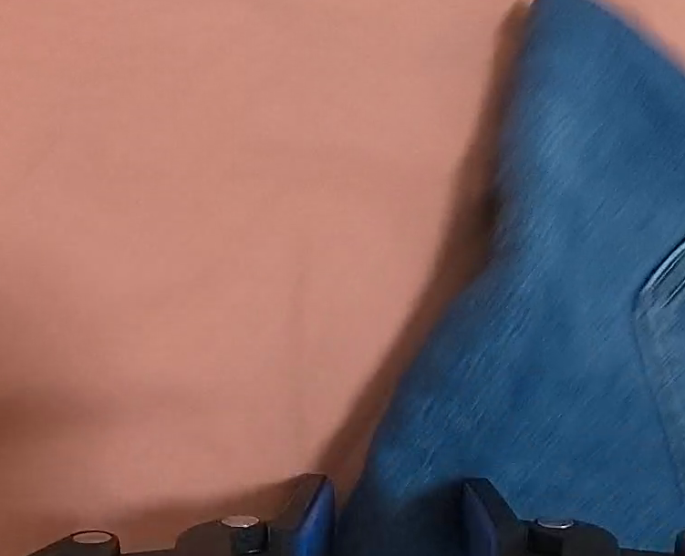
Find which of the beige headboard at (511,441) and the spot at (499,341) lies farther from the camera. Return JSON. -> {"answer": null}
What depth does the camera see the spot at (625,211) at, in cm? Return JSON. -> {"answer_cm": 19.4}
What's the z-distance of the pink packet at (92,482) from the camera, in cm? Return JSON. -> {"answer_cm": null}
Locate the orange bedsheet with one point. Return JSON. -> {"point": [27, 90]}
Find the depth of the spot at (347,51). (Unit: cm) Return JSON. -> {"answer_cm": 16.9}
